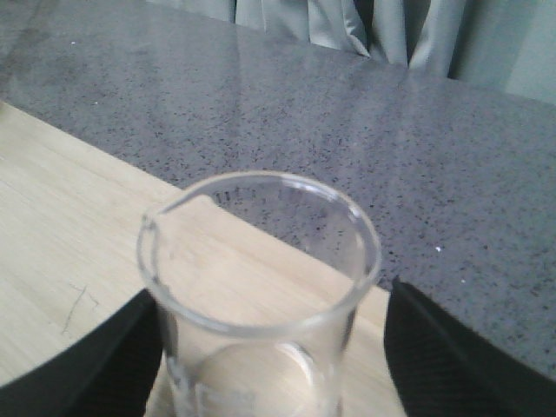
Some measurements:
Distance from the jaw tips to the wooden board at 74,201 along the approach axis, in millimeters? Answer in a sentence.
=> Depth-wise, along the approach, the wooden board at 74,201 lies in front of the fingers by 86 mm.
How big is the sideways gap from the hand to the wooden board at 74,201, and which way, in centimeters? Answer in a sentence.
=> The lateral move that lines the hand up with the wooden board at 74,201 is 9.4 cm to the left.
